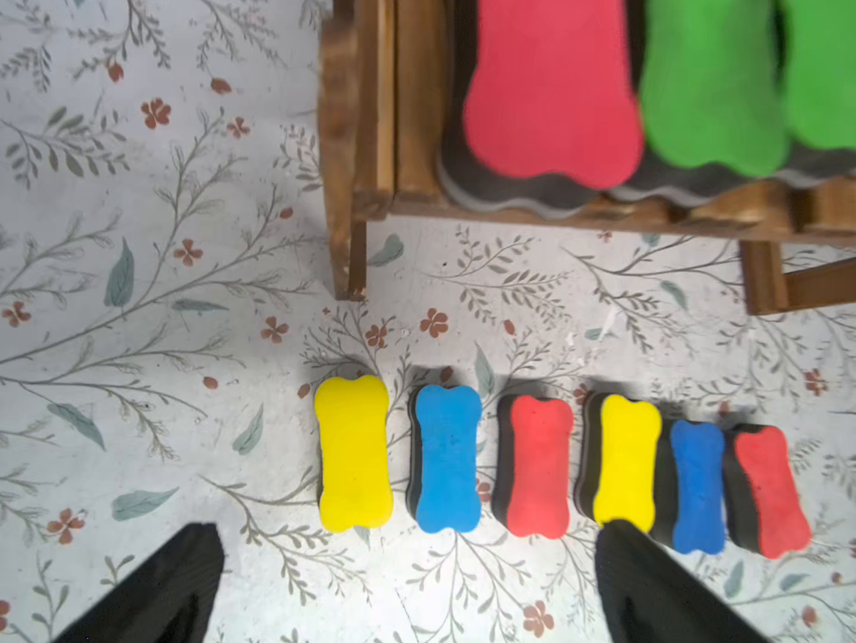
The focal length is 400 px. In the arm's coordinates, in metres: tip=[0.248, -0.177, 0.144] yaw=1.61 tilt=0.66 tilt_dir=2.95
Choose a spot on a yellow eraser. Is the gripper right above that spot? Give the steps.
Yellow eraser: at (352, 404)
Spot straight below the gripper: (363, 457)
Offset right in the image ≈ -0.006 m
Offset up in the image ≈ 0.024 m
Image right, in the arm's axes = (cos(yaw), sin(yaw)) = (cos(1.61), sin(1.61)) = (-0.039, 0.999)
Image up, in the arm's axes = (-sin(yaw), cos(yaw)) = (-0.999, -0.039)
Move = offset right · image right + offset up · image up = -0.006 · (-0.039, 0.999) + 0.024 · (-0.999, -0.039) = (-0.024, -0.007) m
Goal = tip + move = (0.248, -0.177) + (-0.024, -0.007) = (0.224, -0.184) m
Distance to move = √((-0.024)² + (-0.007)²) = 0.025 m
Lined up (within 0.02 m)? 0.025 ≥ 0.02, so no
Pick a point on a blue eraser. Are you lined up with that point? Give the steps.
Blue eraser: at (696, 439)
Spot straight below the gripper: (363, 457)
Offset right in the image ≈ 0.195 m
Offset up in the image ≈ 0.003 m
Image right, in the arm's axes = (cos(yaw), sin(yaw)) = (cos(1.61), sin(1.61)) = (-0.039, 0.999)
Image up, in the arm's axes = (-sin(yaw), cos(yaw)) = (-0.999, -0.039)
Move = offset right · image right + offset up · image up = 0.195 · (-0.039, 0.999) + 0.003 · (-0.999, -0.039) = (-0.011, 0.195) m
Goal = tip + move = (0.248, -0.177) + (-0.011, 0.195) = (0.237, 0.018) m
Distance to move = √((-0.011)² + 0.195²) = 0.195 m
Lined up (within 0.02 m)? 0.195 ≥ 0.02, so no
